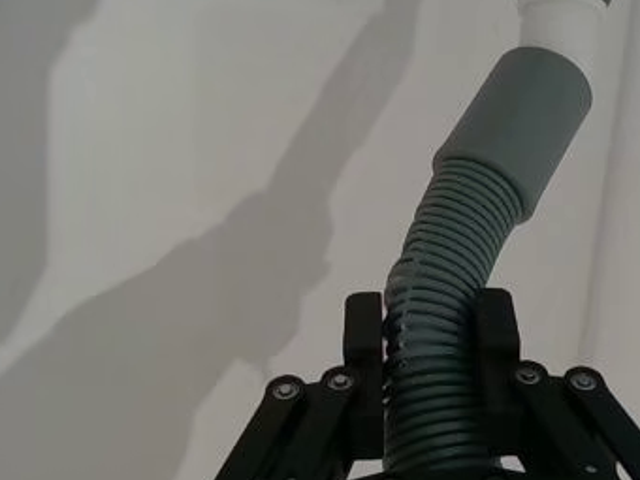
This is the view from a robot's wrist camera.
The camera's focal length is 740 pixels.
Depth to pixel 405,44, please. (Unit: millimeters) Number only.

232

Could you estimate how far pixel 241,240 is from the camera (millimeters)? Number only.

202

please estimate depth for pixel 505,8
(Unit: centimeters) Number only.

26.2

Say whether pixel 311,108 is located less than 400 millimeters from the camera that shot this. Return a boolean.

true

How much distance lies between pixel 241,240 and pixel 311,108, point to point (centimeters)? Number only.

4.3

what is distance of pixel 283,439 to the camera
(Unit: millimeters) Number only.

143

